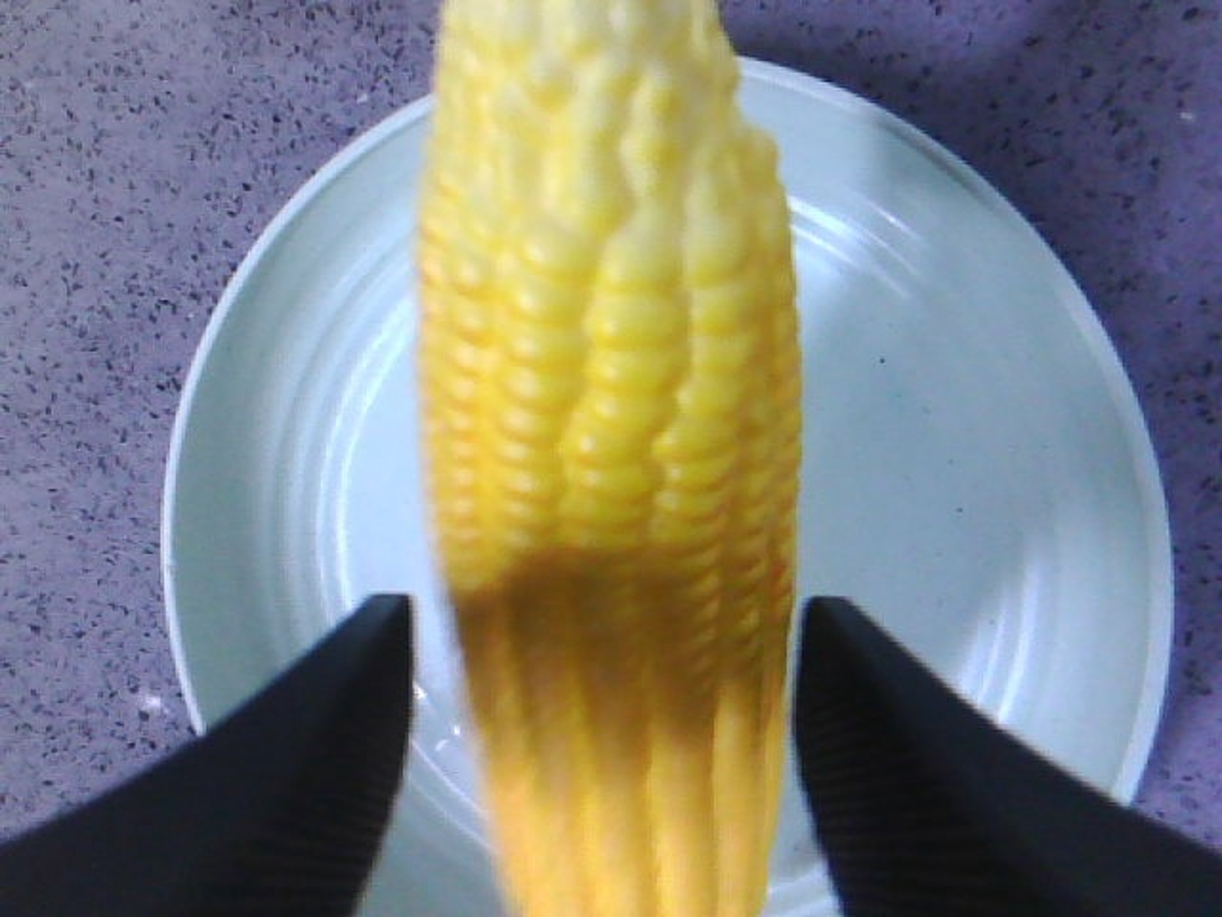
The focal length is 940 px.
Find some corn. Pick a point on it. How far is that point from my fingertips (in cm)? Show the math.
Where the fingertips would meet: at (611, 663), depth ≈ 12.0 cm
Corn: at (608, 319), depth ≈ 9.2 cm
Forward = object depth − fingertip depth = 9.2 − 12.0 = -2.8 cm
Right of the fingertips ≈ 0.0 cm
Down from the fingertips ≈ -4.1 cm
Total distance = √(forward² + right² + down²) = √((-2.8)² + 0.0² + (-4.1)²) = 5.0 cm
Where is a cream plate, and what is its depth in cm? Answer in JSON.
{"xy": [982, 495], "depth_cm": 16.8}
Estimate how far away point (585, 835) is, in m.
0.11
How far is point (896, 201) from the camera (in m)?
0.16
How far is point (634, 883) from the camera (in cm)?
11.1
